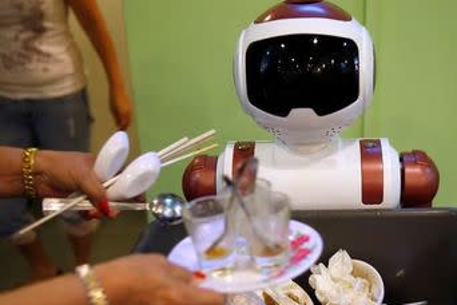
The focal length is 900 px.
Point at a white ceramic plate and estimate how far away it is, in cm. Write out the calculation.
Location: (251, 277)
Opposite edges: (171, 261), (321, 253)
Span in pixels = sqrt((321 - 171)^2 + (261 - 253)^2) = 150 px
Physical span: about 15.6 cm
Distance = focal length * physical span / span in pixels = 900 * 15.6 / 150 = 93.6 cm
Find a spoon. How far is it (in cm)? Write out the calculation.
Location: (157, 206)
Opposite edges: (42, 204), (182, 208)
Span in pixels = sqrt((182 - 42)^2 + (208 - 204)^2) = 140 px
Physical span: about 18.0 cm
Distance = focal length * physical span / span in pixels = 900 * 18.0 / 140 = 115.7 cm
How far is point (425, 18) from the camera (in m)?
1.540
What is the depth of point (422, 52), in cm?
156.7
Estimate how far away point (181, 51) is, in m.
1.577
